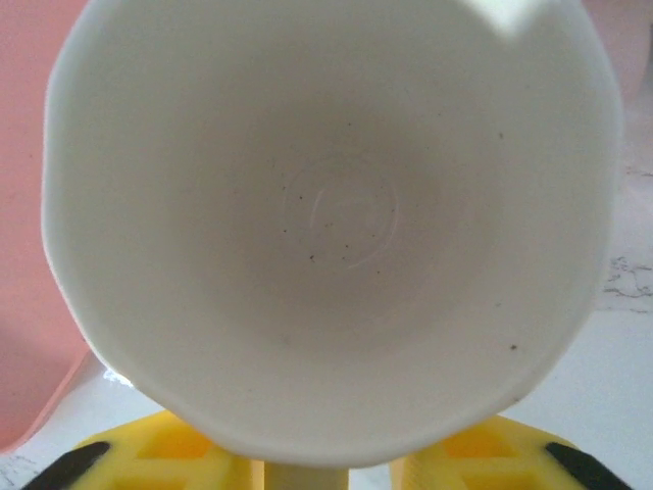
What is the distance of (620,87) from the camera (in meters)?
0.16

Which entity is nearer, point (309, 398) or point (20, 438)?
point (309, 398)

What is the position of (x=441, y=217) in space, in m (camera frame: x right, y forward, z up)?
(0.028, 0.097, 0.007)

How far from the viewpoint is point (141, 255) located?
6.9 cm

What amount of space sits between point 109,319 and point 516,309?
0.211ft

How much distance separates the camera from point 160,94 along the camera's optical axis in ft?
0.23

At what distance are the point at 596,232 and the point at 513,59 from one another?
0.102 ft

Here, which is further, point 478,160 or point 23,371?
point 23,371

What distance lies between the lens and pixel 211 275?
0.275ft

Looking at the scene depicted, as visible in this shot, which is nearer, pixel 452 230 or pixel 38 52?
pixel 452 230

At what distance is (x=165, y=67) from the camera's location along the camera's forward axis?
67 millimetres

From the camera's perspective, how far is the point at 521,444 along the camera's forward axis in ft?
0.21

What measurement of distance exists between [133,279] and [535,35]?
0.246ft

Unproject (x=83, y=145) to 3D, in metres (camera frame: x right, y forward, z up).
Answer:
(-0.037, 0.061, 0.016)

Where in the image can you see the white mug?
[327, 204]

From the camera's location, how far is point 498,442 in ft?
0.22

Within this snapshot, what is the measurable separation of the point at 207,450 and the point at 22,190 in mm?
168

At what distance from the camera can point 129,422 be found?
0.18 m
